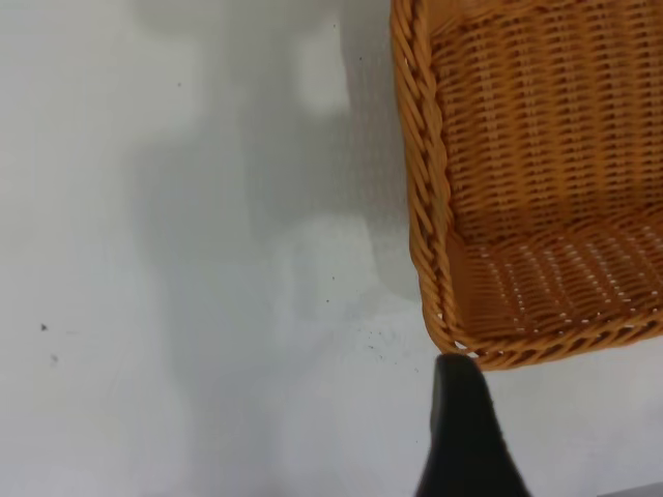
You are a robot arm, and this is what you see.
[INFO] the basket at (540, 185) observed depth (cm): 37.9
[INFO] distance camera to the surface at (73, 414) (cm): 39.3
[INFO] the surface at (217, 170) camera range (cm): 36.3
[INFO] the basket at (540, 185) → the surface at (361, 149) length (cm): 10.9
